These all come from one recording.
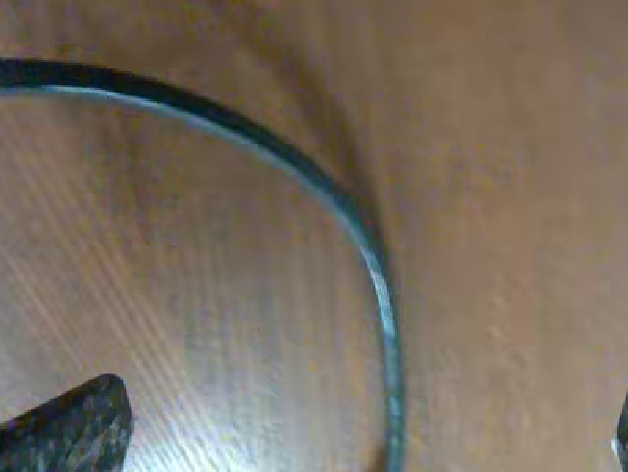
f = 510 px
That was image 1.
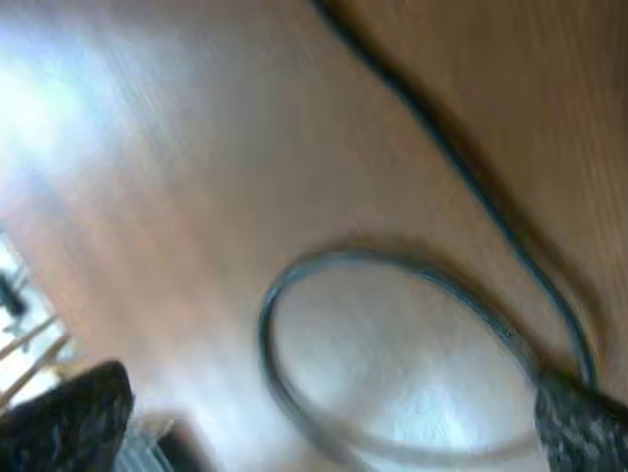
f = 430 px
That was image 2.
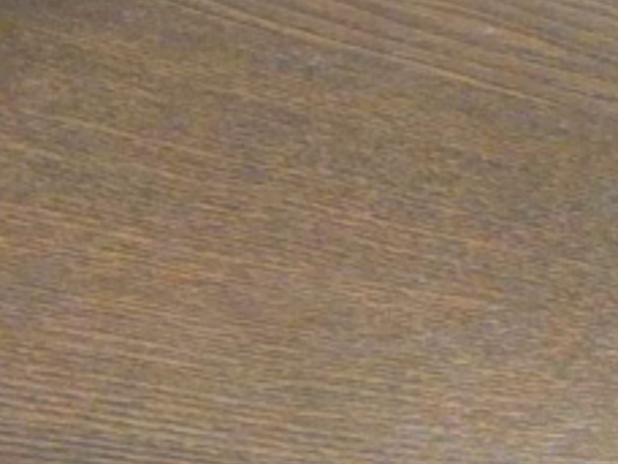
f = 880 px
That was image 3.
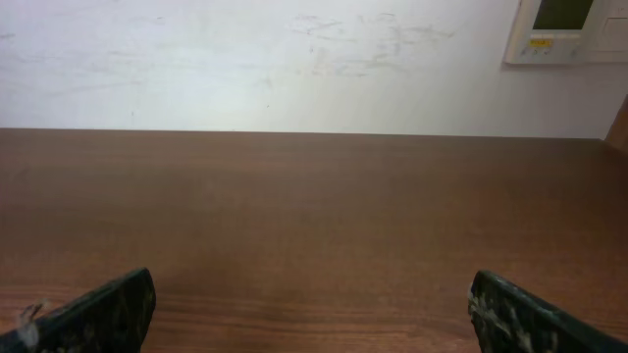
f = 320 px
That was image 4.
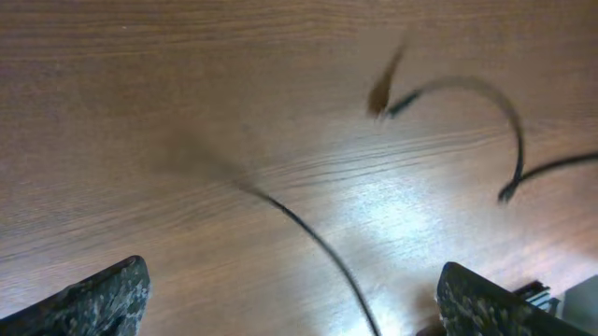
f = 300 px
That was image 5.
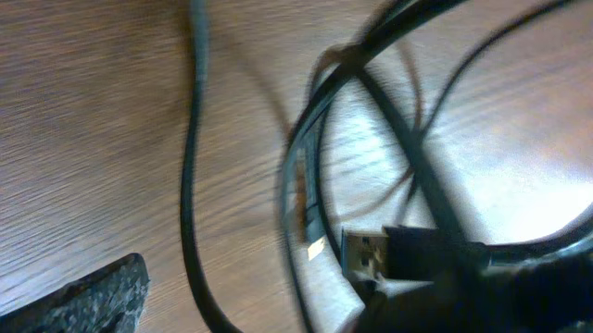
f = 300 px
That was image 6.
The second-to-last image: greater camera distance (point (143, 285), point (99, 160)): Point (99, 160)
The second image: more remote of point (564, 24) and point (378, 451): Point (378, 451)
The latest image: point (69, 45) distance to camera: 11.4 cm
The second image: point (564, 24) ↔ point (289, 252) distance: 15.1 cm
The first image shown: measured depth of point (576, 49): 12.6 cm
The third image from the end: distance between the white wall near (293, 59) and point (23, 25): 45.9 cm
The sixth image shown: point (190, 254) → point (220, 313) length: 5.5 cm
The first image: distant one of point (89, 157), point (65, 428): Point (89, 157)
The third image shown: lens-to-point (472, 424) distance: 25.8 cm
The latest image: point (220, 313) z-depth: 19.7 cm
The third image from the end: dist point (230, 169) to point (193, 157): 7.9 cm
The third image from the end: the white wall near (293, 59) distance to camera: 55.6 cm
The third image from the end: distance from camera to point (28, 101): 59.8 cm
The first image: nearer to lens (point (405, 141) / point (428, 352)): Point (405, 141)
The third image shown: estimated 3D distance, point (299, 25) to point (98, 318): 10.9 cm
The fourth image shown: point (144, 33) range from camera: 53.7 cm
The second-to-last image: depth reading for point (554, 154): 52.3 cm
